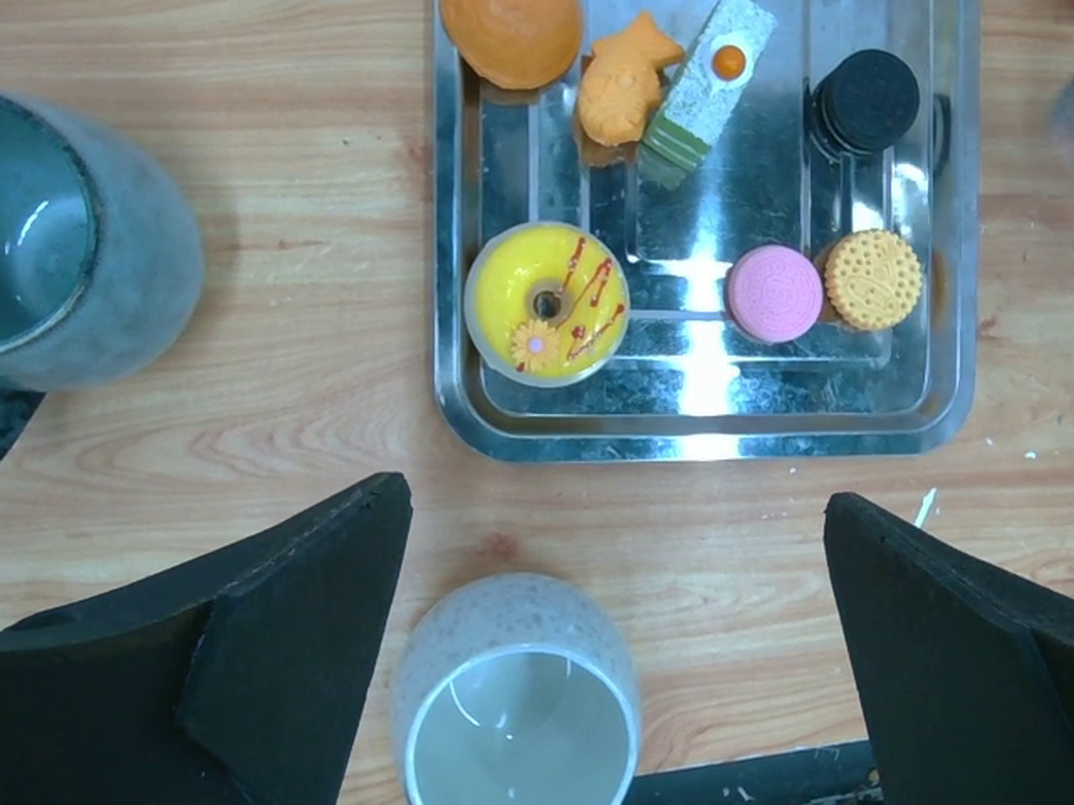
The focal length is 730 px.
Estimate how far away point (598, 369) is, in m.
0.331
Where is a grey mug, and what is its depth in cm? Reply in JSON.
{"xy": [27, 233], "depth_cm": 28.0}
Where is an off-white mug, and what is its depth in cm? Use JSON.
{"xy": [516, 705], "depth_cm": 32.3}
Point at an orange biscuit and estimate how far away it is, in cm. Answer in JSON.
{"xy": [873, 279], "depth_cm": 34.2}
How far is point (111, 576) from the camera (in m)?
0.295
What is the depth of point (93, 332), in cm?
22.5
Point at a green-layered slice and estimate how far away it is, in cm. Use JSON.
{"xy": [703, 83], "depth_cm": 29.7}
